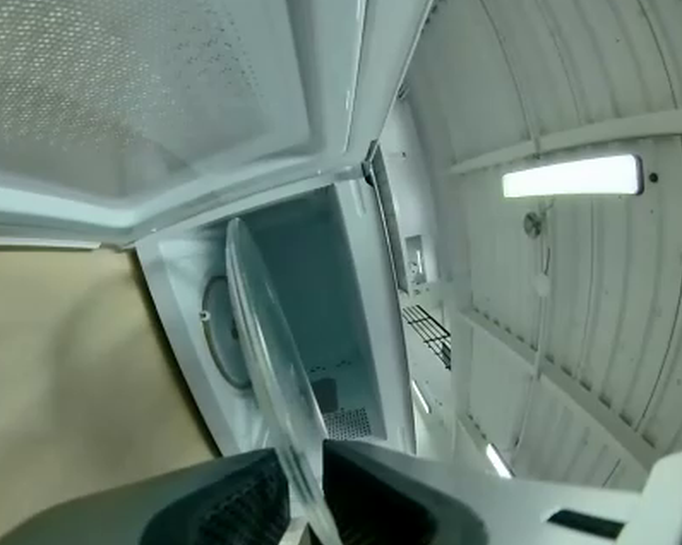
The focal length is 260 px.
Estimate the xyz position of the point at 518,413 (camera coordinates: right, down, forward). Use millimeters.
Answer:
(2280, 1649, 2657)

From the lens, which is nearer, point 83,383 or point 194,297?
point 83,383

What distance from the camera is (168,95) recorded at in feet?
0.294

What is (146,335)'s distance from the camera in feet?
0.704

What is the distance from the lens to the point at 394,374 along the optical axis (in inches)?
9.59

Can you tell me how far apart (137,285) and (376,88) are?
27.0 centimetres

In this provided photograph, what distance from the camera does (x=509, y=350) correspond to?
2.611 metres

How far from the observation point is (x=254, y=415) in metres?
0.316

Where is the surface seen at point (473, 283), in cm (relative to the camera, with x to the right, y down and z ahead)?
(191.1, 11.7, 360.5)

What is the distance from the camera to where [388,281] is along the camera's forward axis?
233 millimetres

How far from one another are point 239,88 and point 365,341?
8.97 inches

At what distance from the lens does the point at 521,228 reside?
95.71 inches

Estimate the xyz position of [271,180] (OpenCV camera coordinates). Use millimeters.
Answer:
(-53, -73, 197)

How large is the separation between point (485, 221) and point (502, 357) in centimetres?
169.7

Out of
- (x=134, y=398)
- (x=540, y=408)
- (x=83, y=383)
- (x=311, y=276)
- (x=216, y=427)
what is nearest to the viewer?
(x=83, y=383)

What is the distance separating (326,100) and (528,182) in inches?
88.37

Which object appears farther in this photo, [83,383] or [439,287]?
[439,287]

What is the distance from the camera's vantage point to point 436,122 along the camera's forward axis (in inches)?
129.31

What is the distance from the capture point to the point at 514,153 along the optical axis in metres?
2.015

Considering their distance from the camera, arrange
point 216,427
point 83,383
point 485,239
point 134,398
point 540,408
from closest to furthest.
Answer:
point 83,383 < point 134,398 < point 216,427 < point 540,408 < point 485,239

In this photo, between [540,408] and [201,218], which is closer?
[201,218]

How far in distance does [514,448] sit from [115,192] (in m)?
4.277

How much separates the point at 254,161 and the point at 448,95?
3802 millimetres
